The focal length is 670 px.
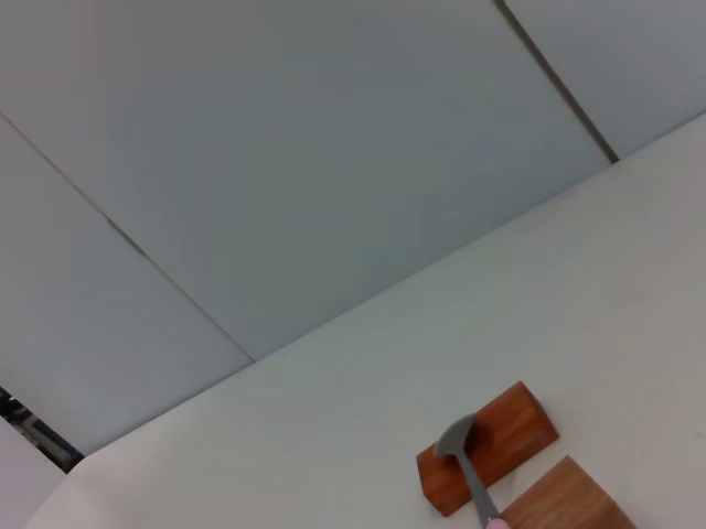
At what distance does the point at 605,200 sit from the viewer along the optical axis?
0.428m

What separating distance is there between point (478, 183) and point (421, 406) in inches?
7.68

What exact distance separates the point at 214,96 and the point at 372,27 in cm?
14.2

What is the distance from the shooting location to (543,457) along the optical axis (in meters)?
0.274

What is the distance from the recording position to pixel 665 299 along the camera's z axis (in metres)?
0.303

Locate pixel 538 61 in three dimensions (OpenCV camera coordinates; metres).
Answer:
(0.117, -0.135, 0.443)

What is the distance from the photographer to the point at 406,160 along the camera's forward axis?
0.506m

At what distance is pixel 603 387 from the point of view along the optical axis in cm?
28.4

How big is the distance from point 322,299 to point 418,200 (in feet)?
0.471

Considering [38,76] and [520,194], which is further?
[38,76]

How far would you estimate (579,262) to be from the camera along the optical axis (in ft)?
1.261

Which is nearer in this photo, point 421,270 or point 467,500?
point 467,500

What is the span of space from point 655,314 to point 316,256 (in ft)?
1.088

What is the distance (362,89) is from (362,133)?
3.4cm

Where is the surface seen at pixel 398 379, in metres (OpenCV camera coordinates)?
(0.024, 0.072, 0.424)

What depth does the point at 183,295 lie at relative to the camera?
665mm

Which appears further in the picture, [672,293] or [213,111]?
[213,111]

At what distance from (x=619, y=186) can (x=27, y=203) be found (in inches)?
21.38

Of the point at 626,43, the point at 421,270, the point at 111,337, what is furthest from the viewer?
the point at 111,337

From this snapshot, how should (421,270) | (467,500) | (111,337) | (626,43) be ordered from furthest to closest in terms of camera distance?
(111,337) > (421,270) > (626,43) > (467,500)

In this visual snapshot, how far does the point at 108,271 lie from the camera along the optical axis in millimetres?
680

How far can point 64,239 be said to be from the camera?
673 mm

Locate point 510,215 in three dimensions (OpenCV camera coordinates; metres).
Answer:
(0.114, -0.038, 0.508)
